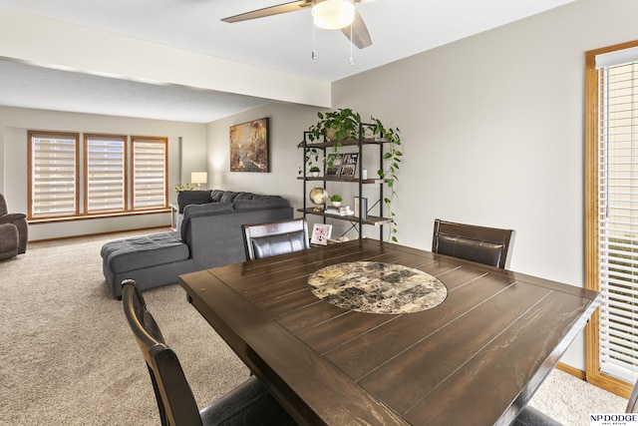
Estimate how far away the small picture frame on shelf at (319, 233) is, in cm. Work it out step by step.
Edge pixels: (311, 234), (331, 234)
Actual size: about 23.0 cm
Size in pixels = 331 - 311 = 20 px
Focal length: about 320 px
Distance = focal length * actual size / size in pixels = 320 * 23.0 / 20 = 368.0 cm
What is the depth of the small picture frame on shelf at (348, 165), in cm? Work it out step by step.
Edge pixels: (350, 153), (347, 177)
Actual size: about 27.8 cm
Size in pixels = sqrt((350 - 347)^2 + (177 - 153)^2) = 24 px
Distance = focal length * actual size / size in pixels = 320 * 27.8 / 24 = 370.7 cm
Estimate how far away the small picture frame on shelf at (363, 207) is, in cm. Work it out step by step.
Edge pixels: (362, 196), (362, 219)
Actual size: about 23.1 cm
Size in pixels = 219 - 196 = 23 px
Distance = focal length * actual size / size in pixels = 320 * 23.1 / 23 = 321.4 cm
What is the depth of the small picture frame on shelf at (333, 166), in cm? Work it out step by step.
Edge pixels: (333, 153), (333, 177)
Actual size: about 28.3 cm
Size in pixels = 177 - 153 = 24 px
Distance = focal length * actual size / size in pixels = 320 * 28.3 / 24 = 377.3 cm
